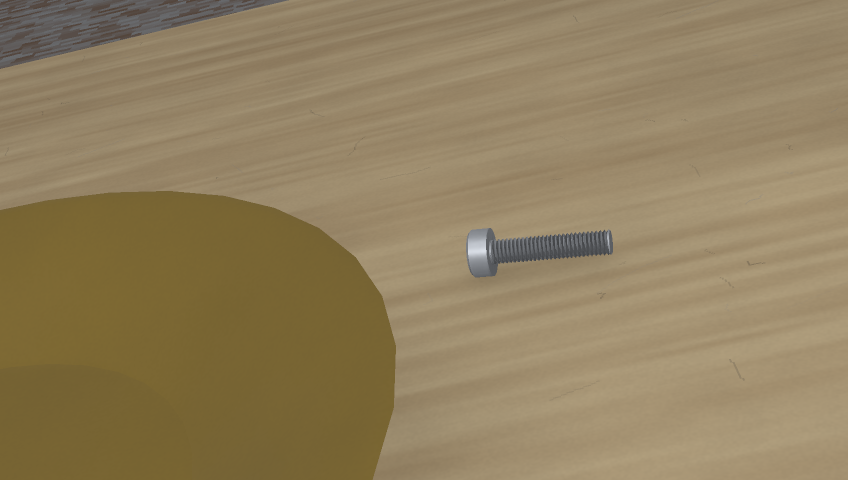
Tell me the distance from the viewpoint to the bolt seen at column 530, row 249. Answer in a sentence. Seen from the camera, the bolt seen at column 530, row 249 lies at a depth of 0.238 m.
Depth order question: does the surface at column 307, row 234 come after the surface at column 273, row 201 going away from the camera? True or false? false
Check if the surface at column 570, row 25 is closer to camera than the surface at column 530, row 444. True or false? false
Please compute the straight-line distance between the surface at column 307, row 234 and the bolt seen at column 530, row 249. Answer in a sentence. A straight line from the surface at column 307, row 234 to the bolt seen at column 530, row 249 would be 0.043 m long.
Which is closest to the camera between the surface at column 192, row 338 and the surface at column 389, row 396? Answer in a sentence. Measured from the camera, the closer of the surface at column 192, row 338 and the surface at column 389, row 396 is the surface at column 389, row 396.
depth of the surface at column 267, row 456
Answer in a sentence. The camera sees the surface at column 267, row 456 at a depth of 0.193 m.
